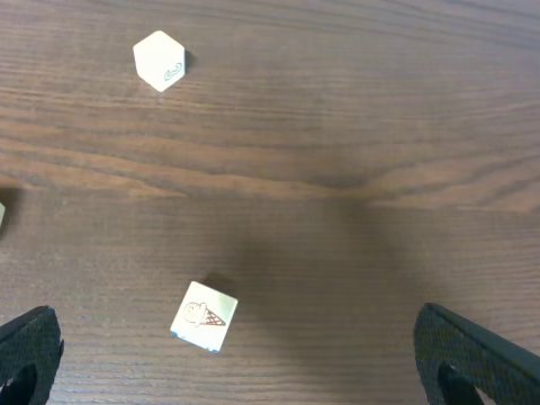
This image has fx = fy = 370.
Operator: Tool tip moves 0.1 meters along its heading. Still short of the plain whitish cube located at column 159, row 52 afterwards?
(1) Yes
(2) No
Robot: 1
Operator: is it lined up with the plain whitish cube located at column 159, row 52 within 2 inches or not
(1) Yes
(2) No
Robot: 2
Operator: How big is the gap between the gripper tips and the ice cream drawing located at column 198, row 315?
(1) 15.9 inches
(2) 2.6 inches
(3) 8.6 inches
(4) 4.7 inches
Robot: 4
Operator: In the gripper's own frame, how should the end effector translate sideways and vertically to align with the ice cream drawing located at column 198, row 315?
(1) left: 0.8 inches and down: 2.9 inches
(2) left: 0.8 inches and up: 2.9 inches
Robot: 1
